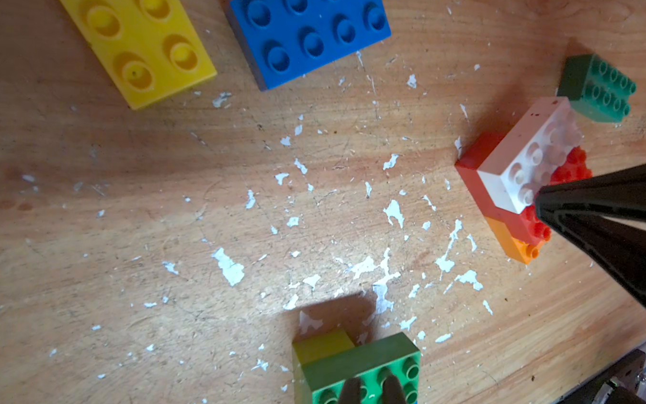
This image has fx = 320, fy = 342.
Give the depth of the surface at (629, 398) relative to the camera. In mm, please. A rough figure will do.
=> 332 mm.
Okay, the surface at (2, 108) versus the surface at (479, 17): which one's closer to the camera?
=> The surface at (2, 108).
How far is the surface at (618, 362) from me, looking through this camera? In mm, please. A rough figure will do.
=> 364 mm.
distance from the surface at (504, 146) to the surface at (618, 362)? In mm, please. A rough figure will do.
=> 402 mm.
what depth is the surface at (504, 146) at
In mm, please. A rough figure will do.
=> 184 mm.
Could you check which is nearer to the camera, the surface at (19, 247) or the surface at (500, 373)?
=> The surface at (19, 247).
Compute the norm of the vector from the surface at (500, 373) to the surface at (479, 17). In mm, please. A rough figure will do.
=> 273 mm.
